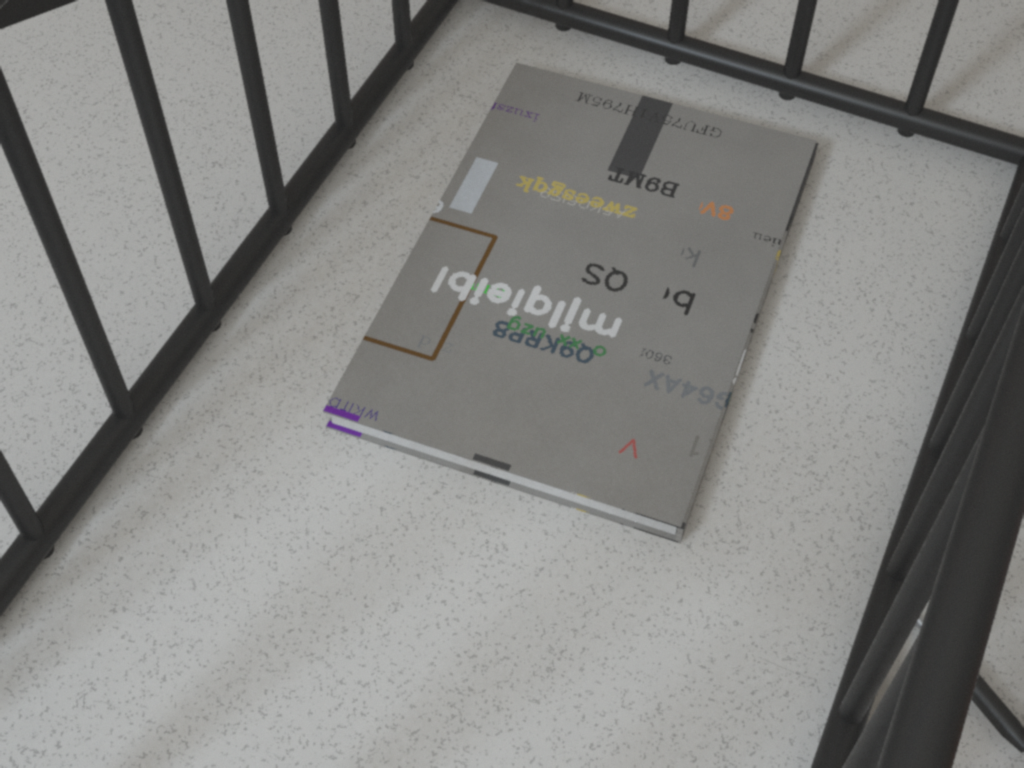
Measured from the camera, the book at (581, 299) is 48.4 cm away.
Between point (845, 727) and point (680, 374), the one that comes first in depth is point (845, 727).
Weighing point (948, 205) against point (73, 301) for camera distance, the nearer is point (73, 301).
Comparing point (698, 409) and point (653, 80), the smaller distance from the camera belongs to point (698, 409).
